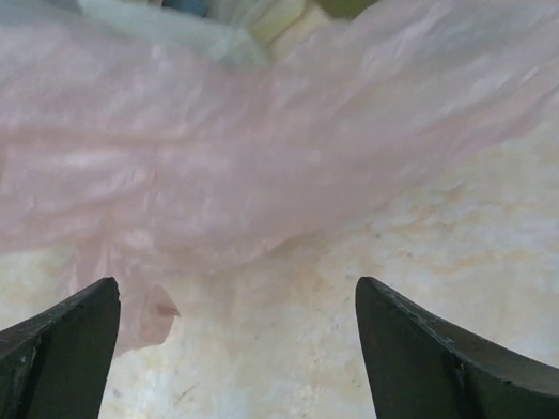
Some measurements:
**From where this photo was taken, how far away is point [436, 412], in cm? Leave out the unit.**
8.9

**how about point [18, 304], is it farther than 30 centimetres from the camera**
yes

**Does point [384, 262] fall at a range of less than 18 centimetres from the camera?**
no

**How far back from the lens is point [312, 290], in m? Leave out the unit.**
0.389

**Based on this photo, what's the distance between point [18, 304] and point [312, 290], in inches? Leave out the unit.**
12.2

